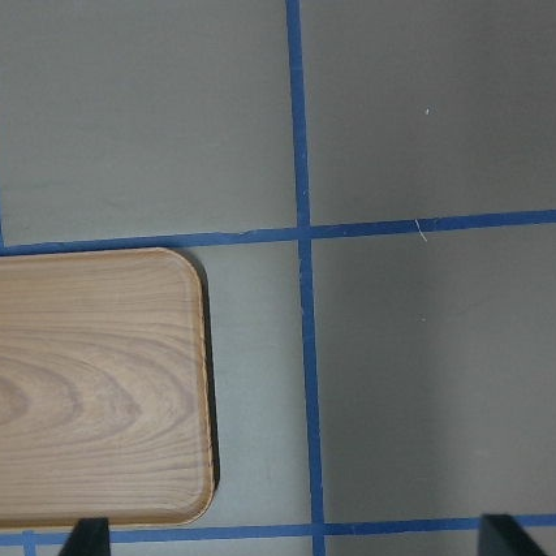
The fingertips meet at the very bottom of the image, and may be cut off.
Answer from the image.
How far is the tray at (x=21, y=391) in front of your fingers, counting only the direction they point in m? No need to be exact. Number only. 0.33
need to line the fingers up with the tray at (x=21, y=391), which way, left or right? left
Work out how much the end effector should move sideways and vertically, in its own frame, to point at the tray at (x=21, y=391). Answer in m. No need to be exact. left by 0.20, then down by 0.04
